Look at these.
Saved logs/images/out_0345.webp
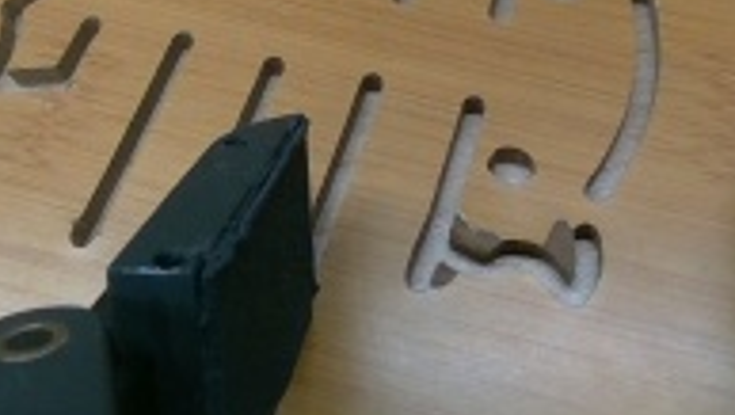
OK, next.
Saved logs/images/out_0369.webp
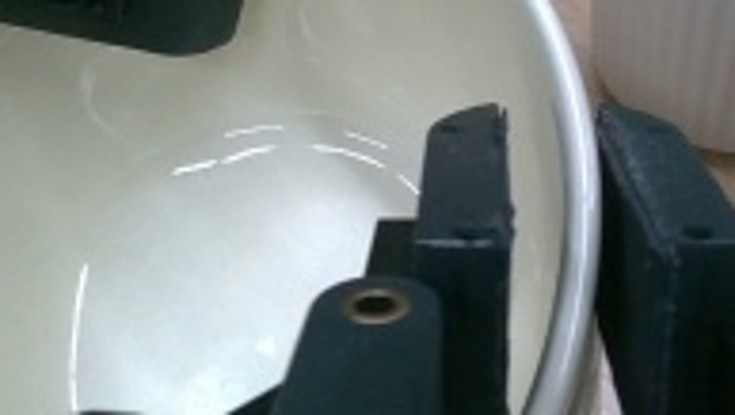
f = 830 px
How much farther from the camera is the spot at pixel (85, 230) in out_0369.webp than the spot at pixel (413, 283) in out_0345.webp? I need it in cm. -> 7.3 centimeters
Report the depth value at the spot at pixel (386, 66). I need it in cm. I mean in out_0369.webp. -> 16.0 centimeters
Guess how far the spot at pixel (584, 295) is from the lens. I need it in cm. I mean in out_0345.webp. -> 10.5 centimeters
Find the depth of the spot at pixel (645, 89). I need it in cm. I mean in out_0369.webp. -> 21.3 centimeters
